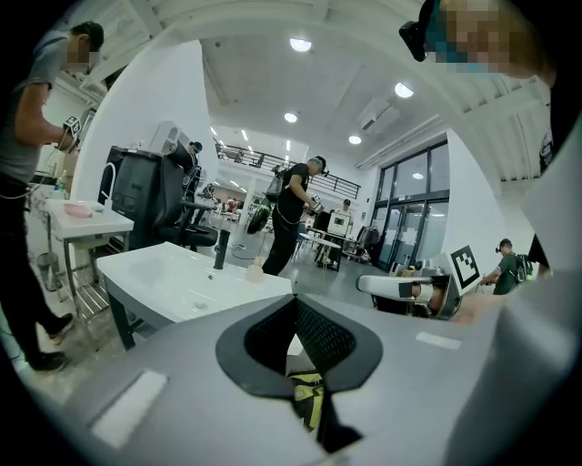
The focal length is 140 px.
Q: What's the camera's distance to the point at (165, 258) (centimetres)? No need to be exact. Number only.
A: 47
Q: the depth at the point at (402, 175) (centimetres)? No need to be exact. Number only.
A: 411
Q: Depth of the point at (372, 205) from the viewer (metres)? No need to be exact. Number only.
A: 5.28
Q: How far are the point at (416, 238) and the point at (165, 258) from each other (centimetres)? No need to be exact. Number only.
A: 498
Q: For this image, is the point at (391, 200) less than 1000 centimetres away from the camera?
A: Yes.
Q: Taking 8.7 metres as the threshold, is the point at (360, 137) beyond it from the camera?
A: No.
